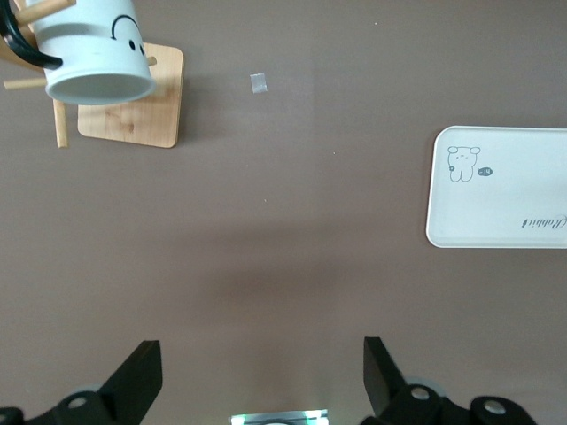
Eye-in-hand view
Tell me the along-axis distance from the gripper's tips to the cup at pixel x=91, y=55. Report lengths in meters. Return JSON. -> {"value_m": 0.133}
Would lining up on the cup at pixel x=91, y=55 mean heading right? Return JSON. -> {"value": false}
